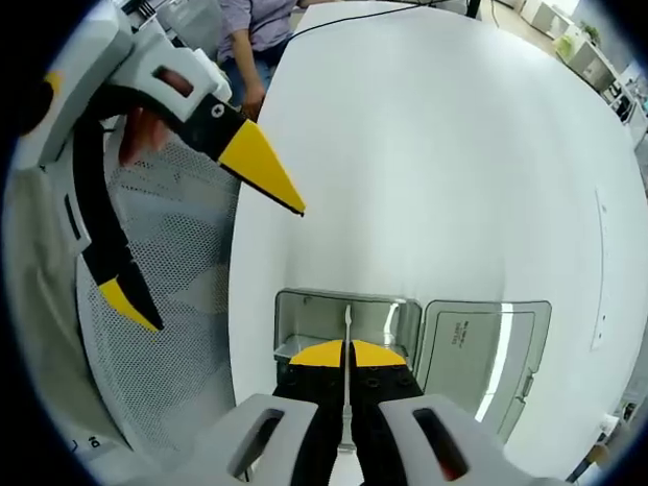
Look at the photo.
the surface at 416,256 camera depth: 19.8 cm
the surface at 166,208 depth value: 18.4 cm
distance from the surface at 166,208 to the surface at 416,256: 25.9 cm
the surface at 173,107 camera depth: 6.1 cm
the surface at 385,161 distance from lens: 21.5 cm
